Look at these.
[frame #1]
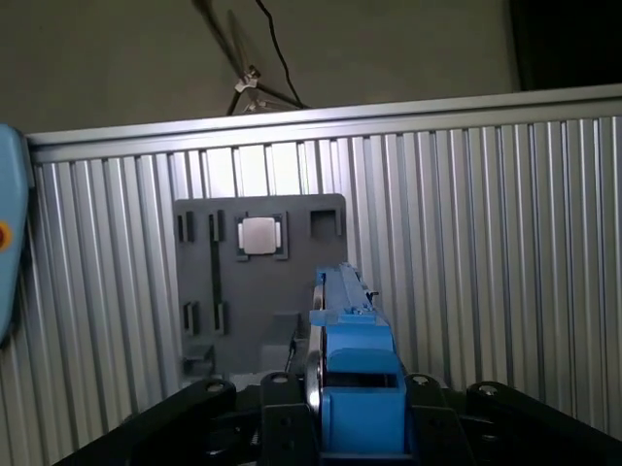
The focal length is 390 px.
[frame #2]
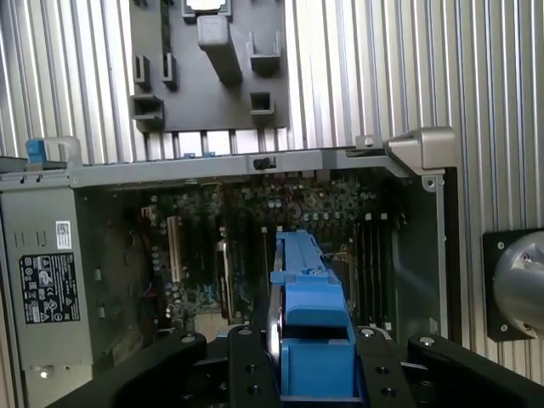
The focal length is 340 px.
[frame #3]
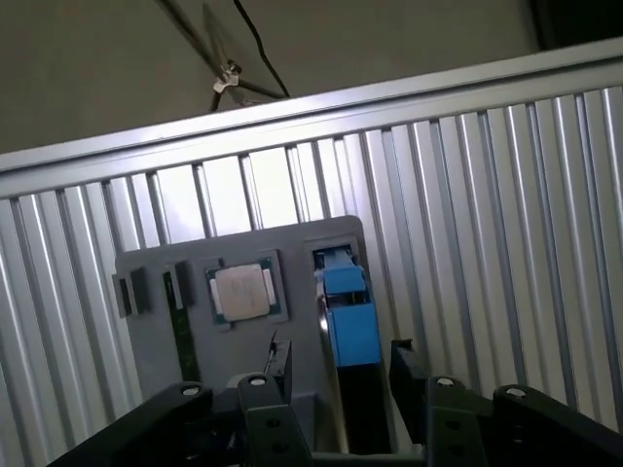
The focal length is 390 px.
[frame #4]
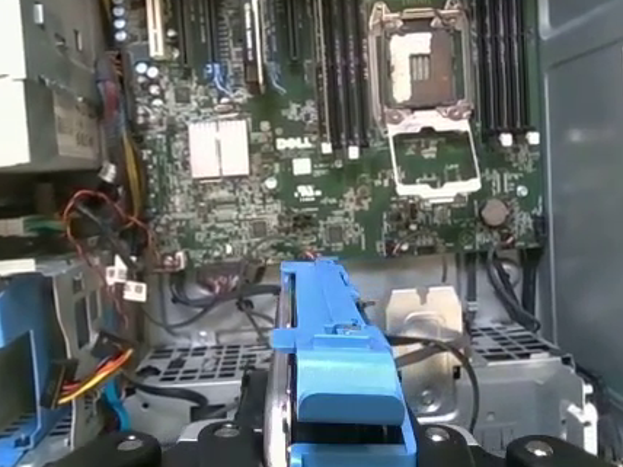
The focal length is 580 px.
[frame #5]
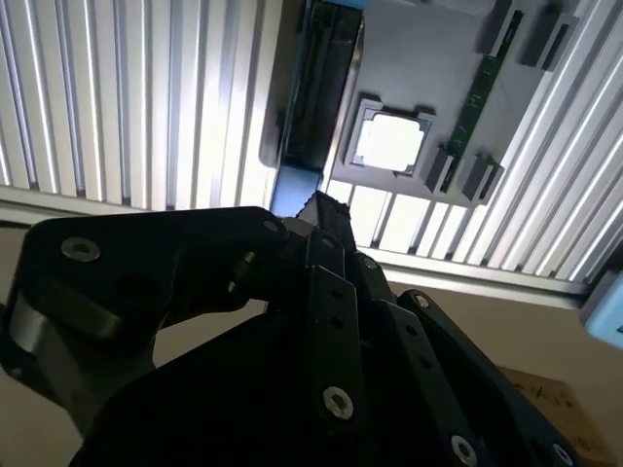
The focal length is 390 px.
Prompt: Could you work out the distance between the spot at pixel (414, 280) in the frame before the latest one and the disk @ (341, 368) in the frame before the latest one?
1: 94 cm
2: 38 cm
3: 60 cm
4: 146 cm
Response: 2

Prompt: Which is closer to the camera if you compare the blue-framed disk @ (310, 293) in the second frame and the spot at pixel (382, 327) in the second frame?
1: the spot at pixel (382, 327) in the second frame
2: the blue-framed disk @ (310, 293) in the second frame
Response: 2

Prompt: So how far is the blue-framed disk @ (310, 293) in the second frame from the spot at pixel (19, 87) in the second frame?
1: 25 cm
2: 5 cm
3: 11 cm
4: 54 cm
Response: 4

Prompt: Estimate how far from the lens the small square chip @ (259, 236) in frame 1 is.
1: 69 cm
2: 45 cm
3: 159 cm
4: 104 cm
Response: 2

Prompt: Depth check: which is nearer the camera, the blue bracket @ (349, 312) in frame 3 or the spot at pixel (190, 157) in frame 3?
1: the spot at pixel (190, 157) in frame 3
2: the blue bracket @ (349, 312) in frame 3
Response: 2

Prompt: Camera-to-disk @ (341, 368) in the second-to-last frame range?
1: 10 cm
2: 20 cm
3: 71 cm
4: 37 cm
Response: 1

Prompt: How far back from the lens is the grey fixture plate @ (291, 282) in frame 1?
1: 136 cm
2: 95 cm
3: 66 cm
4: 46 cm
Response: 4

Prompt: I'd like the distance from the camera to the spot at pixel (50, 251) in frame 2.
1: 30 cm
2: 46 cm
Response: 1

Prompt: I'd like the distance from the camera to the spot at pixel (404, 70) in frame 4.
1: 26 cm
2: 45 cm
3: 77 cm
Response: 2

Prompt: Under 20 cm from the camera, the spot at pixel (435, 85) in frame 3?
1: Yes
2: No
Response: 2

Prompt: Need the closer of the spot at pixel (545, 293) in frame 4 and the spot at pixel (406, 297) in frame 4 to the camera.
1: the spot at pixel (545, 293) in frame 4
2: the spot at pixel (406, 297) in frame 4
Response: 2

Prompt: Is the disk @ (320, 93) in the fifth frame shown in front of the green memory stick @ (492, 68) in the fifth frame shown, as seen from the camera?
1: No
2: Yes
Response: 2

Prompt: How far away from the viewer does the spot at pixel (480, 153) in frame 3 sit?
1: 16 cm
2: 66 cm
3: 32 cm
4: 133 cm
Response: 3

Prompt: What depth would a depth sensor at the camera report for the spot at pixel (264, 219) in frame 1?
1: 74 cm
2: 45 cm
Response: 2

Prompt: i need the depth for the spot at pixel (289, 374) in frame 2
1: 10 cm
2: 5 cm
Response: 1

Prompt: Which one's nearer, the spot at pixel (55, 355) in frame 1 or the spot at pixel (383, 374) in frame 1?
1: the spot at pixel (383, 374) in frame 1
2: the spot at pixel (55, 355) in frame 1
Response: 1

